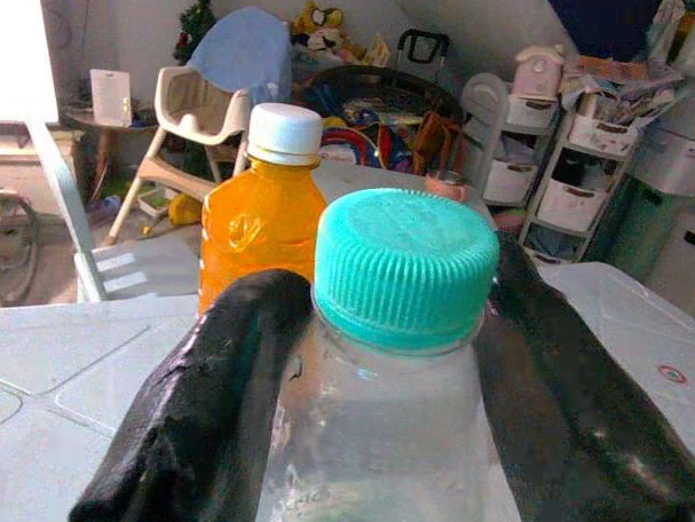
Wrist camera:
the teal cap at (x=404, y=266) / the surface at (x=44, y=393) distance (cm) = 30.2
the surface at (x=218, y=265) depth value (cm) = 19.0
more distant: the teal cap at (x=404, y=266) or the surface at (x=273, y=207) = surface at (x=273, y=207)
